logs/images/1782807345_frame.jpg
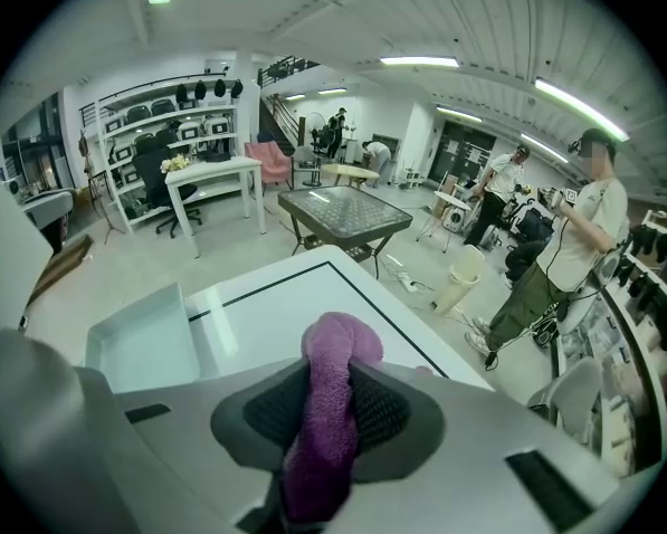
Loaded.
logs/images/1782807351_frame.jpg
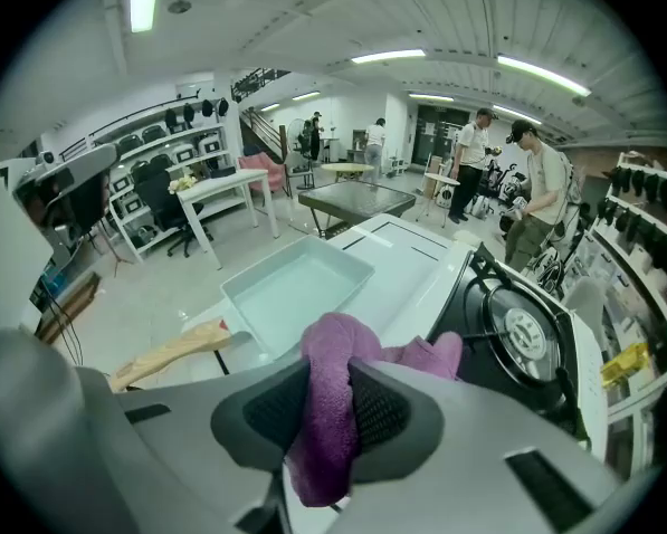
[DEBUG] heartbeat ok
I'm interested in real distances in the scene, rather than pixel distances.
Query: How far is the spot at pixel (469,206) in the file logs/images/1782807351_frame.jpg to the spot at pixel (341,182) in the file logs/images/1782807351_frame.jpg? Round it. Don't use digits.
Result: three hundred seven centimetres
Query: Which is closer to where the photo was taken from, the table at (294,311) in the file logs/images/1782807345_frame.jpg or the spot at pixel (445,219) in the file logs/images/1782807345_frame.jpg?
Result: the table at (294,311) in the file logs/images/1782807345_frame.jpg
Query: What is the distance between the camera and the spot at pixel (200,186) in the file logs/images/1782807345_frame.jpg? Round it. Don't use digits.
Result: two hundred fifty-one centimetres
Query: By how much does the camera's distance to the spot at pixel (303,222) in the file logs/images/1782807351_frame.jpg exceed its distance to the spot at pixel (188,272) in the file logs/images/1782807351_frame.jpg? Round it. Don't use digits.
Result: seventy-nine centimetres
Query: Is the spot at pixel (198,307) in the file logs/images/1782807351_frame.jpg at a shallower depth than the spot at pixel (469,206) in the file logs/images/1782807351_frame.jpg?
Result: yep
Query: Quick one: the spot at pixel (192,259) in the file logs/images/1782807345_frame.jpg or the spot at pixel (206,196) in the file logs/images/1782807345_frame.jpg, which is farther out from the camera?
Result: the spot at pixel (206,196) in the file logs/images/1782807345_frame.jpg
